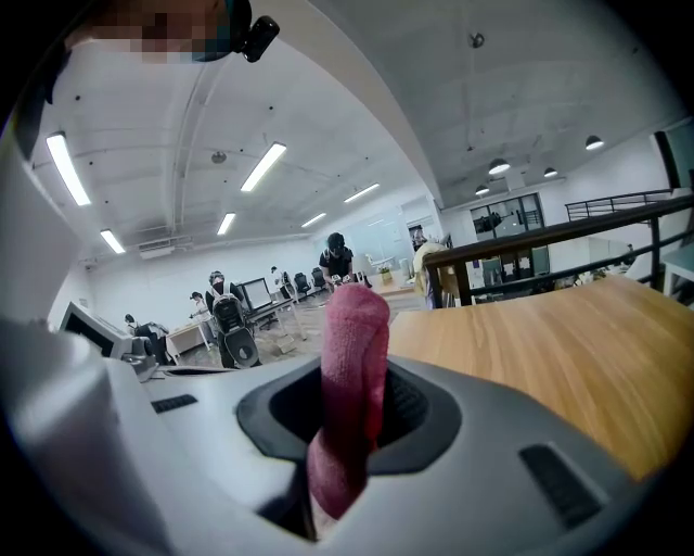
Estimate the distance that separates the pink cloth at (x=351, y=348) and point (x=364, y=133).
4.156 metres

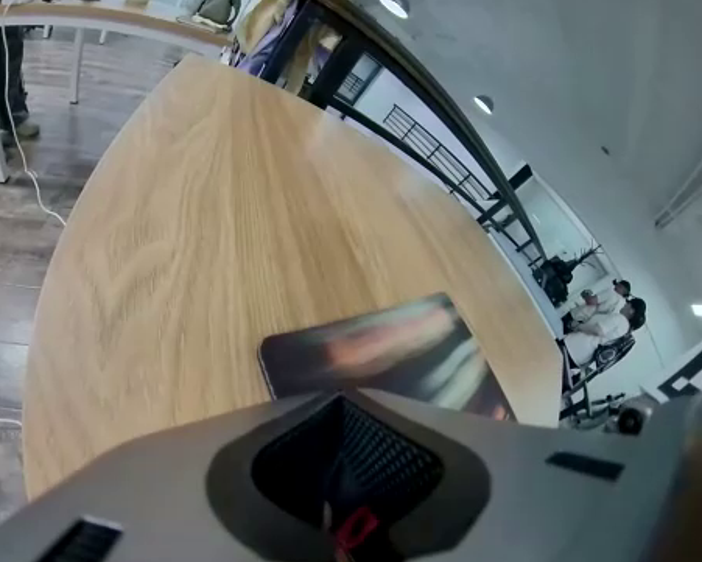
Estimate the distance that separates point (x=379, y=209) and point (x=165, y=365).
0.278 metres

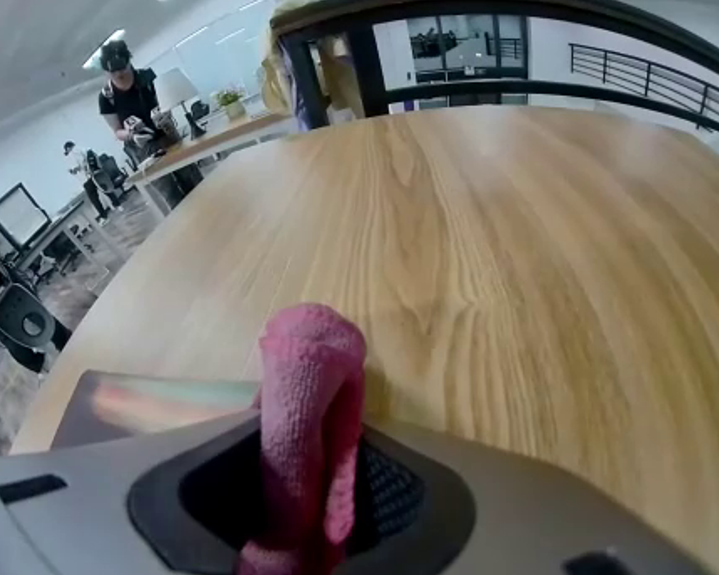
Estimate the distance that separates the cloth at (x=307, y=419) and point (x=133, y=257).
0.368 metres

